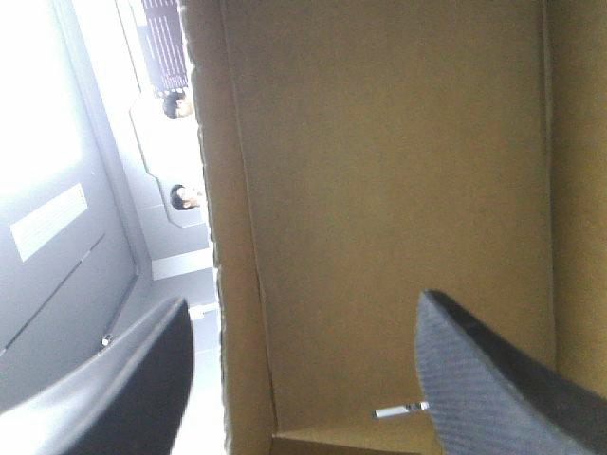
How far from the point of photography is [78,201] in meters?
4.325

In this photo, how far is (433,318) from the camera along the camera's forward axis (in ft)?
0.342

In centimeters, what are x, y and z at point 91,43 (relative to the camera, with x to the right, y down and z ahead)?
(-221.7, -172.0, 504.6)

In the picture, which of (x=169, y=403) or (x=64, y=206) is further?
(x=64, y=206)

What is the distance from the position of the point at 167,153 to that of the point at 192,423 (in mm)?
3070

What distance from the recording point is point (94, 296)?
4437mm

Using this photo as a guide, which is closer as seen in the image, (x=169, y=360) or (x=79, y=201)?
(x=169, y=360)

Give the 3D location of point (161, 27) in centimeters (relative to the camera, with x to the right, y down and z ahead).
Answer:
(-151.6, -194.2, 519.4)

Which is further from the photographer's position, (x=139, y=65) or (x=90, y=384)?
(x=139, y=65)

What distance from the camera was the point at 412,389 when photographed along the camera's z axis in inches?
9.32

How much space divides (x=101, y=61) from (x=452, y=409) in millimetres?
5710

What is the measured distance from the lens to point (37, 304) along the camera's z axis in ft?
11.205

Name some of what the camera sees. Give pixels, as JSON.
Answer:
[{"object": "raised back wall", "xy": [379, 189]}]

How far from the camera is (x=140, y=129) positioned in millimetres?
5468

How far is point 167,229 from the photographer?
5.908 metres

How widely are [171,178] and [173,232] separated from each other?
0.705 metres

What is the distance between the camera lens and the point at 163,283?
19.122 ft
